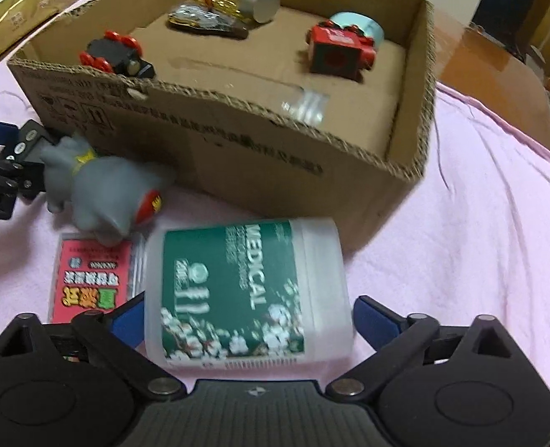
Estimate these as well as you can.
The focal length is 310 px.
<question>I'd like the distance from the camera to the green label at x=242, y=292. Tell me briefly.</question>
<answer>Depth: 119 millimetres.</answer>
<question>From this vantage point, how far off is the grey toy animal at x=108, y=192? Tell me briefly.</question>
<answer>The camera is 131 millimetres from the grey toy animal at x=108, y=192.</answer>
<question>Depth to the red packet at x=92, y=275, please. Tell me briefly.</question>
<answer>145 millimetres.</answer>
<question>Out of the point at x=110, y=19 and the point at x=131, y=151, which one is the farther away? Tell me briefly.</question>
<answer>the point at x=110, y=19</answer>
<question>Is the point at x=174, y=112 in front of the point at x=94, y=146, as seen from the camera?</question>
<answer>yep</answer>
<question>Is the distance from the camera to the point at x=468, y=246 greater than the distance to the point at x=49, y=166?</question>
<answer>yep</answer>
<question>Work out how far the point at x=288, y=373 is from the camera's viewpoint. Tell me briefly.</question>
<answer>I'd estimate 144 millimetres.</answer>
